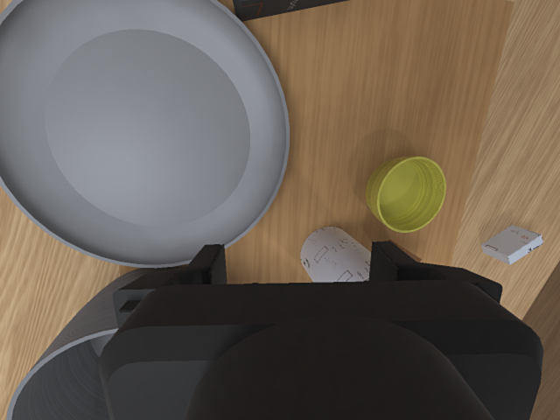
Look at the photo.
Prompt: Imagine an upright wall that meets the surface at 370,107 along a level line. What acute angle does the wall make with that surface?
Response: 90 degrees

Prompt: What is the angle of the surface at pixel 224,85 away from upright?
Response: 90 degrees

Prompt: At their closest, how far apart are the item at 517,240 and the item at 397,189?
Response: 13.2 cm

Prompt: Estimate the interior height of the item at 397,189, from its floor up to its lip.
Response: 3.3 cm

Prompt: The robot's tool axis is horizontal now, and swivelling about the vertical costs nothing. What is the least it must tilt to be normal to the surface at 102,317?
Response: 1 degree

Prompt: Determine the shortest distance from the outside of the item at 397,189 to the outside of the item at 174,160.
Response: 10.1 cm

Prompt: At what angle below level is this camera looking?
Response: 69 degrees

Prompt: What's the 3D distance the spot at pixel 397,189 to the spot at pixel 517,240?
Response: 19.0 cm

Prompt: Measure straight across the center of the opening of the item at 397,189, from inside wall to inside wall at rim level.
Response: 8.0 cm

